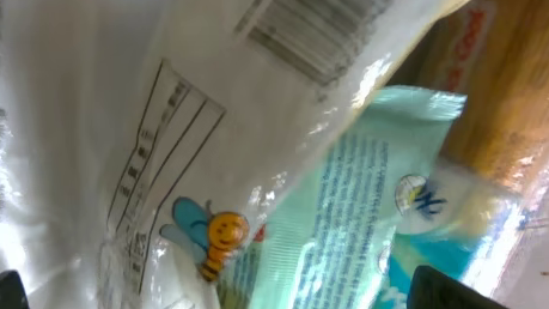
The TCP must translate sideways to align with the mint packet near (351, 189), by 3 cm right.
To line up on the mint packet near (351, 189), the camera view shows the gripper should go up.
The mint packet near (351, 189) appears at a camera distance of 10 cm.
